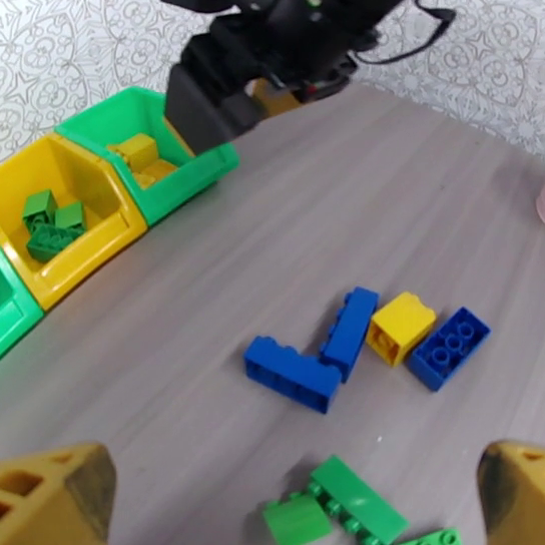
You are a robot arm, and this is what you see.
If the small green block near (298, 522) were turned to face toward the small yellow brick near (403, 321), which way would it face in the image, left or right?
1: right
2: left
1
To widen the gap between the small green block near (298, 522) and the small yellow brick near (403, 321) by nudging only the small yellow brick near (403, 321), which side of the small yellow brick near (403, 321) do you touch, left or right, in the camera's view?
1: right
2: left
2
